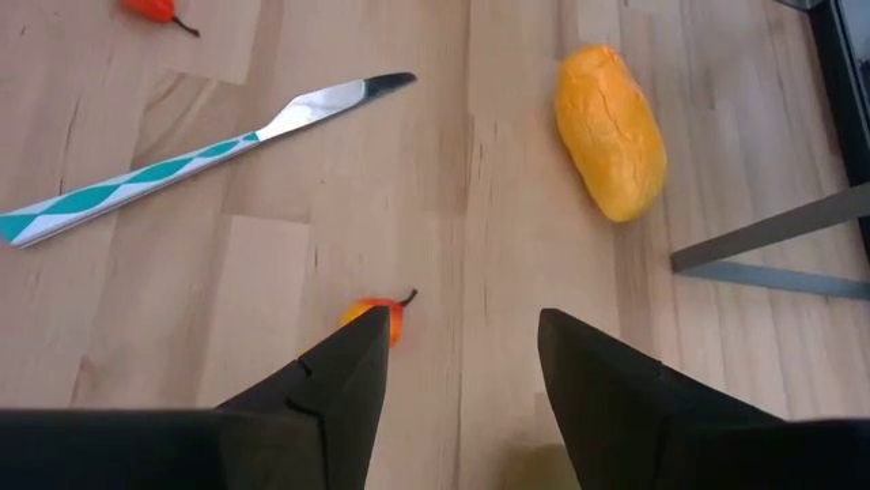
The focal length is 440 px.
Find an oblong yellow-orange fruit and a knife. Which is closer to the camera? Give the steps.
Oblong yellow-orange fruit: at (608, 128), depth ≈ 27.5 cm
Knife: at (49, 217), depth ≈ 20.1 cm
Compare the depths: 20.1 < 27.5
Closer: knife
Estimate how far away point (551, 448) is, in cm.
25.7
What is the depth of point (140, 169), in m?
0.219
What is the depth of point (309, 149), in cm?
25.8
